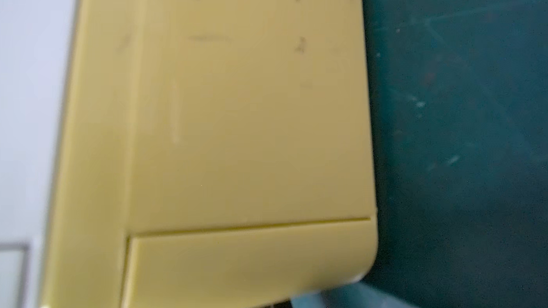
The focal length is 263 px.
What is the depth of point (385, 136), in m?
0.077
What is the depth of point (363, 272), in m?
0.071
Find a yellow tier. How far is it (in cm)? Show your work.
Pixel: (240, 92)
Edges: (61, 132), (370, 132)
Apparent size = 370 - 61 = 309 px
Real size: about 7.0 cm
Distance from the camera = focal length * real size / apparent size = 263 * 7.0 / 309 = 6.0 cm
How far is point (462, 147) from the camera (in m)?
0.060
